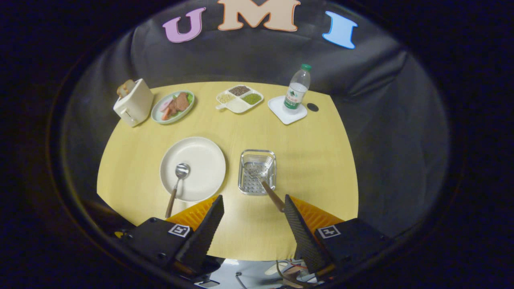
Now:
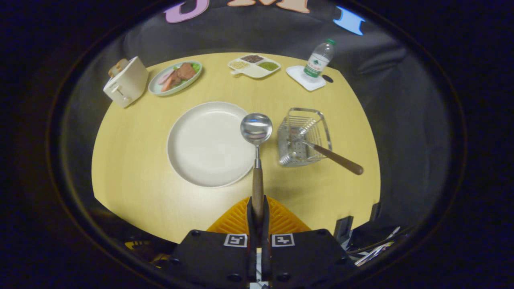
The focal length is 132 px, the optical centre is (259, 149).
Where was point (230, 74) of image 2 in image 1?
[216, 109]
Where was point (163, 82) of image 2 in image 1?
[163, 110]
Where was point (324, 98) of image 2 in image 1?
[302, 130]
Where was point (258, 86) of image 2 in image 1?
[238, 121]
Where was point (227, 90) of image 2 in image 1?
[212, 124]
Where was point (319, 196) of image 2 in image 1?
[276, 222]
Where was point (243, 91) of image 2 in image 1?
[224, 126]
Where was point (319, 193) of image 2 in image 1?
[277, 220]
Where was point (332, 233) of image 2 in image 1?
[291, 256]
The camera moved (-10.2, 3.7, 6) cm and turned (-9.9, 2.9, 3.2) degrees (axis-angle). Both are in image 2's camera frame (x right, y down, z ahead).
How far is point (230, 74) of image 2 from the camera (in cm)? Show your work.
Match in image 1: (216, 109)
Lens distortion: too large to triangulate
Estimated depth ≈ 37.1 cm
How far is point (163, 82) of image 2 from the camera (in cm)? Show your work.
Match in image 1: (163, 110)
Lens distortion: too large to triangulate
Estimated depth ≈ 31.5 cm
